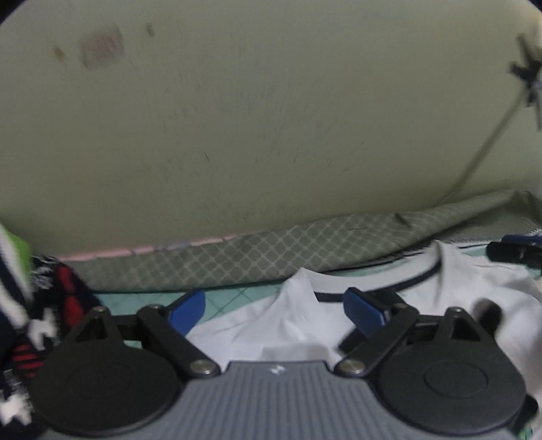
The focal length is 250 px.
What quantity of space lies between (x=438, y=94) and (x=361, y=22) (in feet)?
0.348

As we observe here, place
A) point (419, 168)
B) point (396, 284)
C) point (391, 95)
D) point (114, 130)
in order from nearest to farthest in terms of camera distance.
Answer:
point (114, 130), point (391, 95), point (396, 284), point (419, 168)

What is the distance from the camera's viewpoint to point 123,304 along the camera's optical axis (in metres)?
0.188

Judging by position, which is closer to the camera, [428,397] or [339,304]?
[428,397]

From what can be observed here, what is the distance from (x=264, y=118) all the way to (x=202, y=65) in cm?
6.1

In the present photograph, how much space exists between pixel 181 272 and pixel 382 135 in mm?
215

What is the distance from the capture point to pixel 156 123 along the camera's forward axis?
156 millimetres

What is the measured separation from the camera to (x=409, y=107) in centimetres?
18.4

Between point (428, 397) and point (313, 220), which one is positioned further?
point (313, 220)

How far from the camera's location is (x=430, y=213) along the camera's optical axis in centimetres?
23.2

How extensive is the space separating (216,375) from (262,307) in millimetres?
131

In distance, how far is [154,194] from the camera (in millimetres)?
196

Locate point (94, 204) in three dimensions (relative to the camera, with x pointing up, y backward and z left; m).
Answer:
(0.025, -0.185, 0.165)

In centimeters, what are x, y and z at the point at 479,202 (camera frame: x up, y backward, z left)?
(3.7, -24.4, -25.9)

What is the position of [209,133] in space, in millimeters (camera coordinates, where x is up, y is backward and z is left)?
(73, -172, 49)

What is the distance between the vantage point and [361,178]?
232mm

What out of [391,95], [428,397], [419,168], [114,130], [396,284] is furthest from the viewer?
[419,168]

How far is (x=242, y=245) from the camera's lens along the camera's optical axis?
0.222 meters

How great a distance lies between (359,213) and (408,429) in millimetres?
226

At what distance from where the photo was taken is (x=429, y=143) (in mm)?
215

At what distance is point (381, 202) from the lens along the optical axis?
0.258 m

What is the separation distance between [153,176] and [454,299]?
285mm
